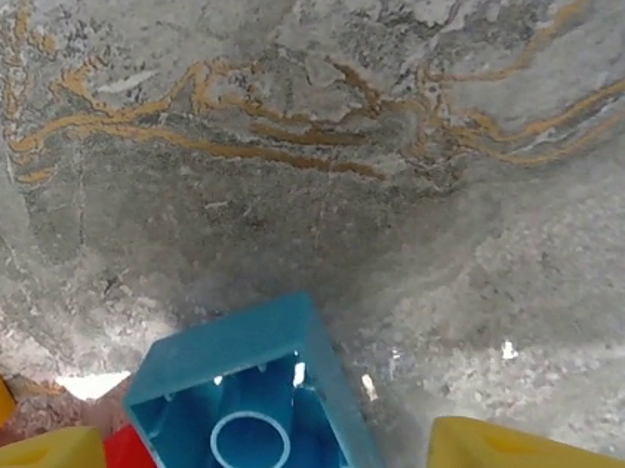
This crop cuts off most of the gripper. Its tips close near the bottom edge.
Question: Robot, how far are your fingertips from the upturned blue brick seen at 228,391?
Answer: 1.1 cm

